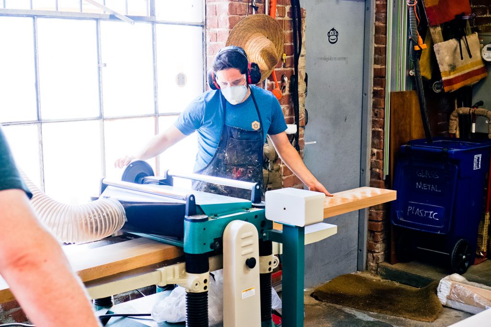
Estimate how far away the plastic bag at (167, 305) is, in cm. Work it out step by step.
Opposite edges: (176, 286), (176, 323)
True span ~ 12.1 cm
Span in pixels = 323 - 286 = 37 px
Focal length ~ 560 px
Depth = focal length * true span / span in pixels = 560 * 12.1 / 37 = 183.1 cm
